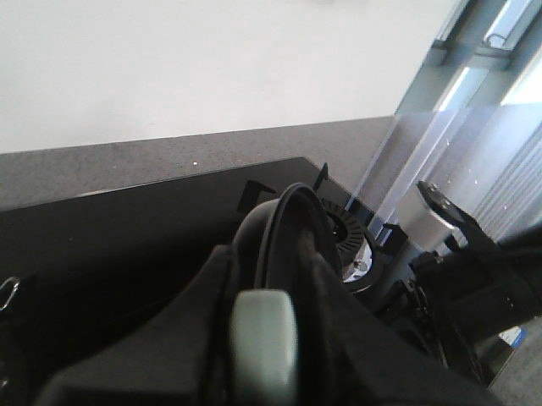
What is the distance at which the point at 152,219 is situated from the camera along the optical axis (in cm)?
48.6

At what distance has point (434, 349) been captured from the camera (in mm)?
289

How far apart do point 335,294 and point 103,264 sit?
362 mm

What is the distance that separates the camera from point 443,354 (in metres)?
0.276

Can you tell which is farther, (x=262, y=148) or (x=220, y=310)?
(x=262, y=148)

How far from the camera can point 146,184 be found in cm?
54.1

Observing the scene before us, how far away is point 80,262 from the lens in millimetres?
396

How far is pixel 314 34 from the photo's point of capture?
69.8 cm

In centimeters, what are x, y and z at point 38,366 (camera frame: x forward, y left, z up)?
(31.0, 17.3, -13.5)

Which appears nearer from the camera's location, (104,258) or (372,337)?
(372,337)

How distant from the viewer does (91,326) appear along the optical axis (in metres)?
0.347

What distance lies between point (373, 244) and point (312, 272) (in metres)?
0.453

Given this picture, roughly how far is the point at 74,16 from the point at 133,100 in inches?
5.20

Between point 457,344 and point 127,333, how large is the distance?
254mm

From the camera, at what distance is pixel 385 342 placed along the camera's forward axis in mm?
74

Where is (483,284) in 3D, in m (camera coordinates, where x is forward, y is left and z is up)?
(0.282, -0.142, -0.068)

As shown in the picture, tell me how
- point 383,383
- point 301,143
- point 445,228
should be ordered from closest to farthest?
point 383,383 → point 445,228 → point 301,143

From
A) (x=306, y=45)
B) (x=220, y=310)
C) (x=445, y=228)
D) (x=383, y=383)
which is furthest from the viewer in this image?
(x=306, y=45)

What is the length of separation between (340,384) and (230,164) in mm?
593

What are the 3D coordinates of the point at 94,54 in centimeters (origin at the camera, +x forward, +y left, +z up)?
(48.4, 20.5, 15.0)

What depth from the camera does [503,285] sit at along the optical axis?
0.277m

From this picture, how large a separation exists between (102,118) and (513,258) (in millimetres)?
486
